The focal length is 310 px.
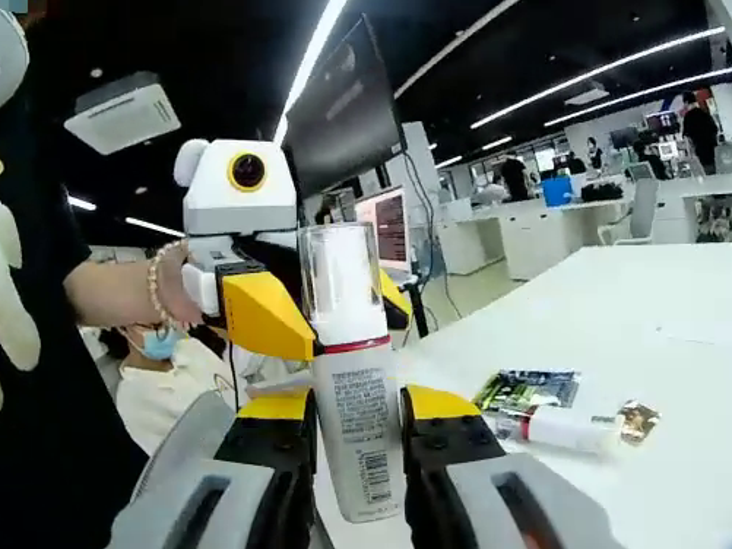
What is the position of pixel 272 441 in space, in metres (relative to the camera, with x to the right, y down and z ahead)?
(-0.025, 0.046, 0.072)

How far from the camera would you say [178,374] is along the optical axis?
2.111 feet

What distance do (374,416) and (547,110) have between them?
6614 millimetres

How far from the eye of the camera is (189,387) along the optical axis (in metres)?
0.636

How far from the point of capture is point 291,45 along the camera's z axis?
213.2 centimetres

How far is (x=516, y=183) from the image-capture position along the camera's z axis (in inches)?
167.87

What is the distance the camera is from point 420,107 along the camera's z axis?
4.179 metres

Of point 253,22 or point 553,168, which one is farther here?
point 553,168

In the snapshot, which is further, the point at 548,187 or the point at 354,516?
the point at 548,187

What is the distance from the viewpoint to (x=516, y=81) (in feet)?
11.498

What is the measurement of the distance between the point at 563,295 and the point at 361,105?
688mm

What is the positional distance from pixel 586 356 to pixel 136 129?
3.407m

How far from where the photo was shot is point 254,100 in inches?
112.34

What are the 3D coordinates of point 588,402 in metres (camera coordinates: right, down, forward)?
(0.305, 0.183, 0.319)

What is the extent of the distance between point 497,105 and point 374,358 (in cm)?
566.5

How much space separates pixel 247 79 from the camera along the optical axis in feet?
8.009

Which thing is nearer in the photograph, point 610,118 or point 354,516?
point 354,516

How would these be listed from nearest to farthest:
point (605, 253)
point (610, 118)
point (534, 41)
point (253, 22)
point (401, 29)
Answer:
point (605, 253) → point (253, 22) → point (401, 29) → point (534, 41) → point (610, 118)

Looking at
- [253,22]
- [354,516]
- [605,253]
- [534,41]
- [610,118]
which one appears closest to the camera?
[354,516]

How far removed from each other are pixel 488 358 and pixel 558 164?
19.545 ft

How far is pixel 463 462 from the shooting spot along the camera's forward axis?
6.2 centimetres

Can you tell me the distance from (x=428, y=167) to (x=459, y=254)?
70.96 inches

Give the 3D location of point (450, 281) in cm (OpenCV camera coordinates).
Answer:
(106.3, 9.0, 379.0)
